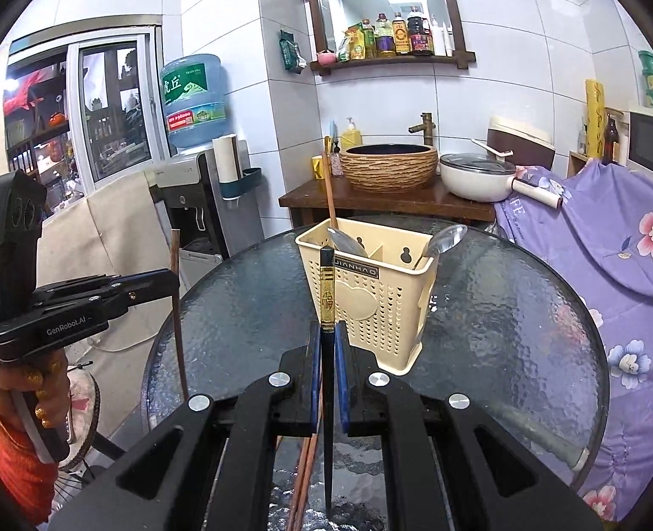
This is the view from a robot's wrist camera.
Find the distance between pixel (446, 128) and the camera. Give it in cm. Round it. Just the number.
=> 98
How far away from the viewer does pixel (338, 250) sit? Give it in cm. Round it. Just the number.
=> 26
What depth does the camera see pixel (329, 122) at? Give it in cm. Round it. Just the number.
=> 118
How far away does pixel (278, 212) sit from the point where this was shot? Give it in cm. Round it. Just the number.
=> 111
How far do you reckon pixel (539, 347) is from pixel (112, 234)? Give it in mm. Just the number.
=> 1286
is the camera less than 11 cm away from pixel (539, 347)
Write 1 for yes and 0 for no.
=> 0
